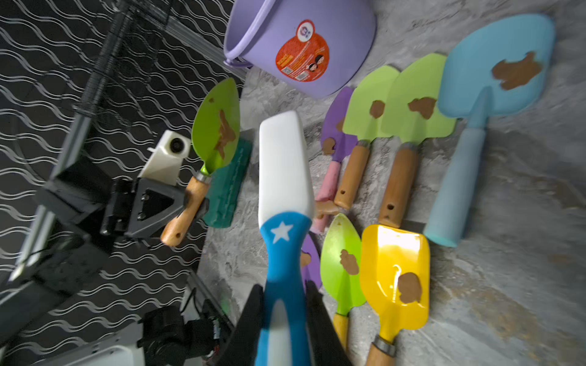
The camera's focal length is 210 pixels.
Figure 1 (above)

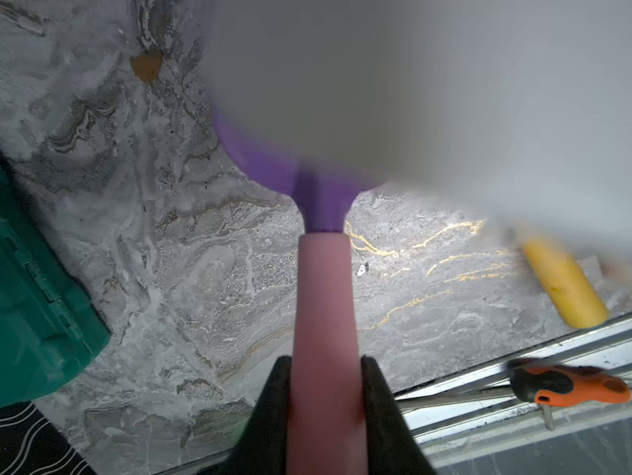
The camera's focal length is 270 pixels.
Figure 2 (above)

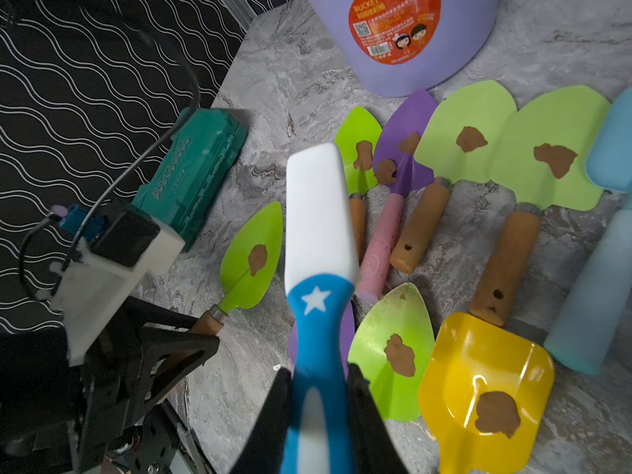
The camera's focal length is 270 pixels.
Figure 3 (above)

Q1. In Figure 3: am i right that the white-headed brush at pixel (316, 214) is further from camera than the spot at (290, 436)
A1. yes

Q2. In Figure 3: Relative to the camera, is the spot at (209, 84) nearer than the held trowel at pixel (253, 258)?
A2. no

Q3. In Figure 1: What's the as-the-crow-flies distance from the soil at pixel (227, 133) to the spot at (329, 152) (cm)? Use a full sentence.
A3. The 3D distance between the soil at pixel (227, 133) and the spot at (329, 152) comes to 16.3cm.

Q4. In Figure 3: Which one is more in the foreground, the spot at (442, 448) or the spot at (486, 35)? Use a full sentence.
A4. Weighing the spot at (442, 448) against the spot at (486, 35) for camera distance, the nearer is the spot at (442, 448).

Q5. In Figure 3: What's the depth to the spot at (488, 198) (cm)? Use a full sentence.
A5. The z-distance from the camera to the spot at (488, 198) is 23.0cm.

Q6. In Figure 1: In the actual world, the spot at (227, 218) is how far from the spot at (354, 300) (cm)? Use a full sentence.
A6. The estimated distance from the spot at (354, 300) to the spot at (227, 218) is 38.5cm.

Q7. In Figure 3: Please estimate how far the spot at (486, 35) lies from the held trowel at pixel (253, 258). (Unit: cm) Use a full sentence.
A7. In the real scene, the spot at (486, 35) and the held trowel at pixel (253, 258) are separated by 32.1cm, point to point.

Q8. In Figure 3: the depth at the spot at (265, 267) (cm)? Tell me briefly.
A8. The spot at (265, 267) appears at a camera distance of 26.3cm.

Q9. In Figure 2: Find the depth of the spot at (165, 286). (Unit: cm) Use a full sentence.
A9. By my estimate, the spot at (165, 286) is 26.4cm from the camera.

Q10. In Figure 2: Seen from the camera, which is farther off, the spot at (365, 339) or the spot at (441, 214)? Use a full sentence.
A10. Comparing the spot at (441, 214) and the spot at (365, 339), the more distant object is the spot at (365, 339).

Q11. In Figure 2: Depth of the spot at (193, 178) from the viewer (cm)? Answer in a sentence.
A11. The distance from the camera to the spot at (193, 178) comes out to 22.4cm.

